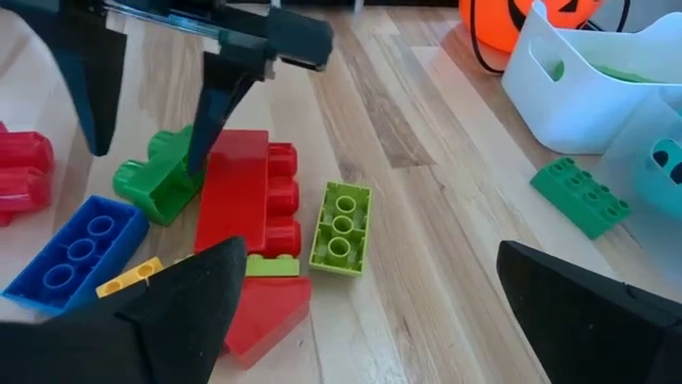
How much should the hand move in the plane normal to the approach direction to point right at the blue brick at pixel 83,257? Left by 14.8 cm / down by 4.1 cm
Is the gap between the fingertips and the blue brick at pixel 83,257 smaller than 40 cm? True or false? True
